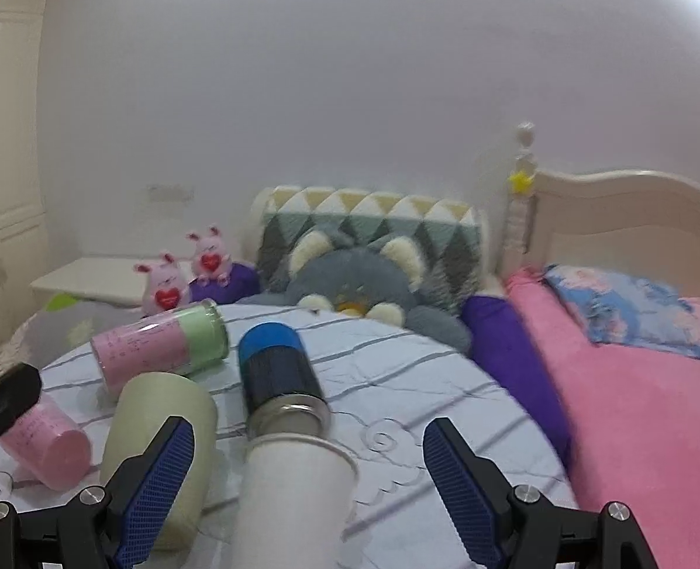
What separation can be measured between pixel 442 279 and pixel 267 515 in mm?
914

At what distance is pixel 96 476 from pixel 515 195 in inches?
47.97

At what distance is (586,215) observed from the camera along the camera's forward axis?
1040mm

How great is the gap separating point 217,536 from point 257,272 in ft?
3.11

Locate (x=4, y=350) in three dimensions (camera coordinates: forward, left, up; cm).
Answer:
(92.9, 136.4, -21.5)

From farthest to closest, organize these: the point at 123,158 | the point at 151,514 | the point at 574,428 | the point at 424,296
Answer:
the point at 123,158, the point at 424,296, the point at 574,428, the point at 151,514

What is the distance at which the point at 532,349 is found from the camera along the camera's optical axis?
74.7 centimetres

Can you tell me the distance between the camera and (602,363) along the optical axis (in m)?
0.68

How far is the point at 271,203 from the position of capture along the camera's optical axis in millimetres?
1116

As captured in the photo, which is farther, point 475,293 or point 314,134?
point 314,134

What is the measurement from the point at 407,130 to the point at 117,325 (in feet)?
3.54

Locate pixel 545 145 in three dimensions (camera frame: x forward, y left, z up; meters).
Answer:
(1.011, -0.656, 0.472)

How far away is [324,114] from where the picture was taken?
111.1cm

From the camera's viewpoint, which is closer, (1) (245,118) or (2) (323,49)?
(2) (323,49)

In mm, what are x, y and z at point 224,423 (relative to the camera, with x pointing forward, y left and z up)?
(280, 106, -118)

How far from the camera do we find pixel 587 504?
0.39 meters

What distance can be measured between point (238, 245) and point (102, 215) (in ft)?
2.86

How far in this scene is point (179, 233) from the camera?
53.77 inches

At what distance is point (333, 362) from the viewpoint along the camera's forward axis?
1.253 ft

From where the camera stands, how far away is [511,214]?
1101mm

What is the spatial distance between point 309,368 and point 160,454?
0.21m

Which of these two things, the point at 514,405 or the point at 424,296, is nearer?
the point at 514,405

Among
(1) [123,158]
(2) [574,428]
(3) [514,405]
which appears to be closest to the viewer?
(3) [514,405]
